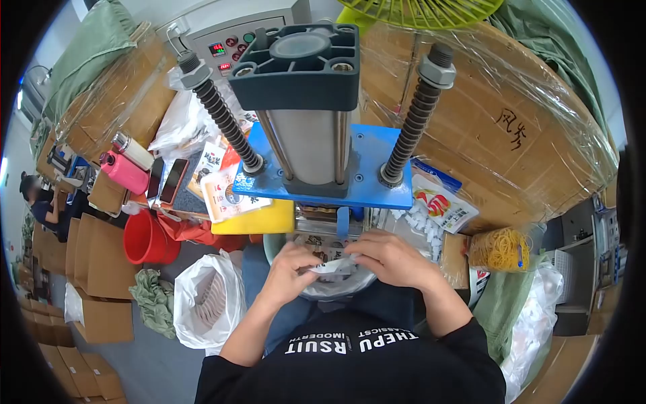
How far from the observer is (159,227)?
97.2 cm

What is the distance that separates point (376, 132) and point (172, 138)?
64.6 cm

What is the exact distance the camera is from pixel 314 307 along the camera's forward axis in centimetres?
53.0

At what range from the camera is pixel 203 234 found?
74.9 cm

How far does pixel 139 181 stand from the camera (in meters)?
0.548

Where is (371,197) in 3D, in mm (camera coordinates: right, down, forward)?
(65, -1, 243)

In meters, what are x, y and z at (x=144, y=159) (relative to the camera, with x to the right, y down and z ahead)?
(-0.634, -0.143, 0.550)

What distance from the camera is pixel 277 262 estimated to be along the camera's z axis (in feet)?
1.021

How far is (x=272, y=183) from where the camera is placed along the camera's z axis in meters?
0.256

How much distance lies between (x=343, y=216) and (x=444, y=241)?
0.241 metres

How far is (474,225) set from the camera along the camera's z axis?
1.133 ft

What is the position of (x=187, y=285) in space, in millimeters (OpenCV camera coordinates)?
(-540, 361, 678)

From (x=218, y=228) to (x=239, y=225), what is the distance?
6.0 centimetres

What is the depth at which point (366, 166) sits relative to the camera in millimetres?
256

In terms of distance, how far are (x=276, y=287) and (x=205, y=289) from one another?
93.0 centimetres

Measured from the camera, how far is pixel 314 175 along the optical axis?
8.37 inches

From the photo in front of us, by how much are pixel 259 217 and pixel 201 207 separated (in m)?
0.200
